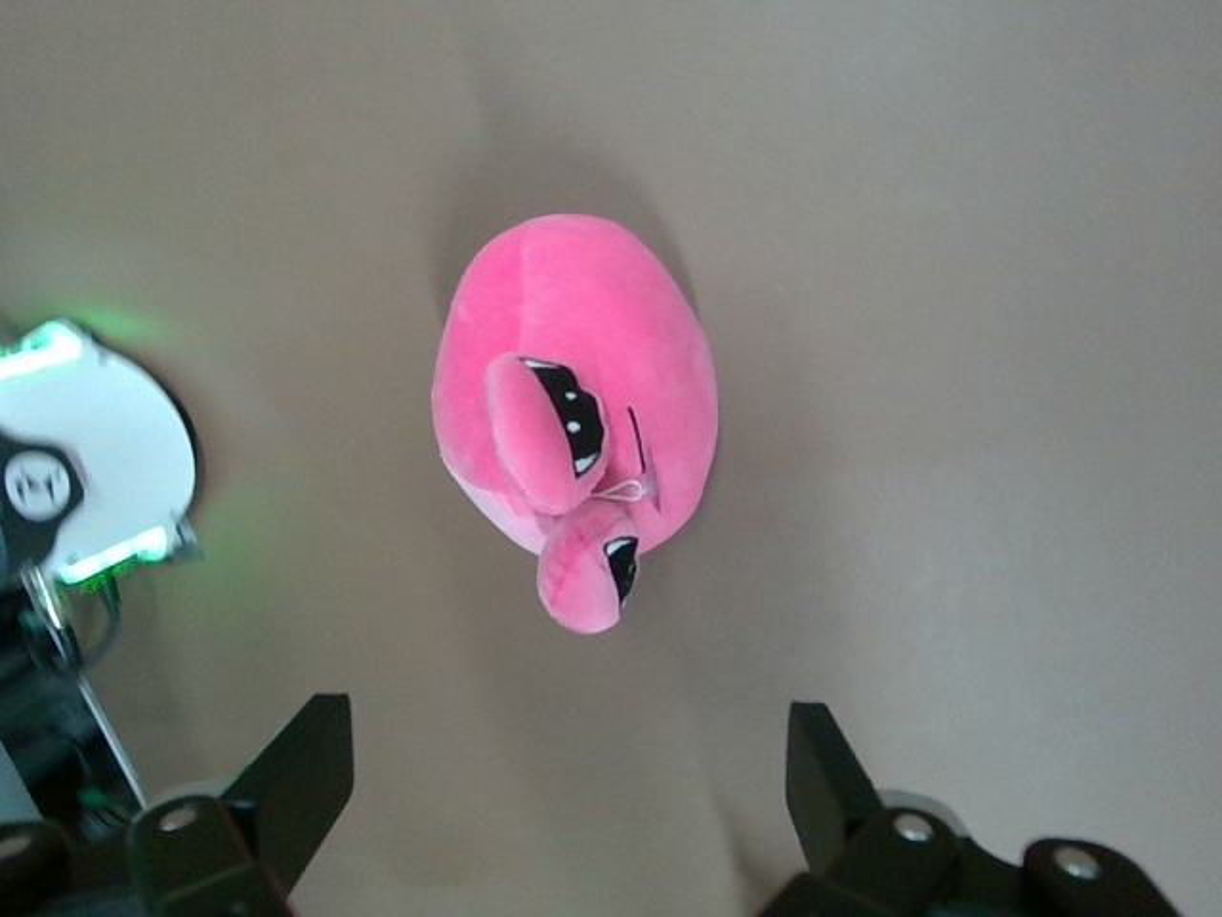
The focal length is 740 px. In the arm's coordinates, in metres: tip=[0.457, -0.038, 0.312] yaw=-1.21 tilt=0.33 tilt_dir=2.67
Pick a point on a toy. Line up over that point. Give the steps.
Toy: pixel (573, 432)
Where the gripper would land: (704, 456)
Offset right in the picture ≈ -0.038 m
Offset up in the picture ≈ 0.037 m
Picture right, in the arm's axes = (cos(yaw), sin(yaw)) = (cos(-1.21), sin(-1.21)) = (0.353, -0.936)
Picture up, in the arm's axes = (-sin(yaw), cos(yaw)) = (0.936, 0.353)
Move = offset right × picture right + offset up × picture up = -0.038 × (0.353, -0.936) + 0.037 × (0.936, 0.353) = (0.021, 0.049) m
Target = tip + move = (0.457, -0.038) + (0.021, 0.049) = (0.478, 0.011) m
Length of the move = √(0.021² + 0.049²) = 0.053 m
Lined up to begin with (within 0.02 m)? 0.053 ≥ 0.02, so no
